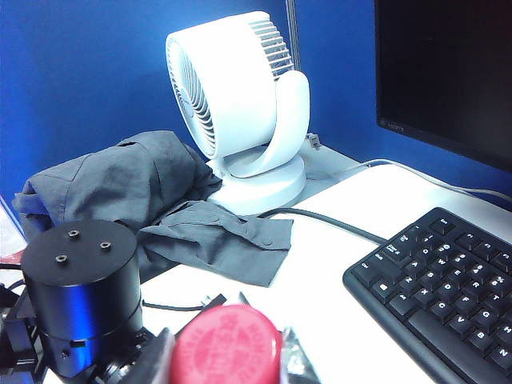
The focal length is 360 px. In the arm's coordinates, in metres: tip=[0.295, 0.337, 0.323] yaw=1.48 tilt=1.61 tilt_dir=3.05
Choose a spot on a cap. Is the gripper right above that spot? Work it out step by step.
Cap: pixel (226, 346)
Spot straight below the gripper: (226, 332)
Offset right in the picture ≈ 0.000 m
Offset up in the picture ≈ -0.005 m
Picture right, in the arm's axes = (cos(yaw), sin(yaw)) = (cos(1.48), sin(1.48)) = (0.091, 0.996)
Picture up, in the arm's axes = (-sin(yaw), cos(yaw)) = (-0.996, 0.091)
Move = offset right · picture right + offset up · picture up = 0.000 · (0.091, 0.996) + (-0.005) · (-0.996, 0.091) = (0.005, 0.000) m
New position = tip + move = (0.295, 0.337) + (0.005, 0.000) = (0.300, 0.337) m
Length of the move = √(0.005² + 0.000²) = 0.005 m
Lined up (within 0.02 m)? 0.005 < 0.02, so yes
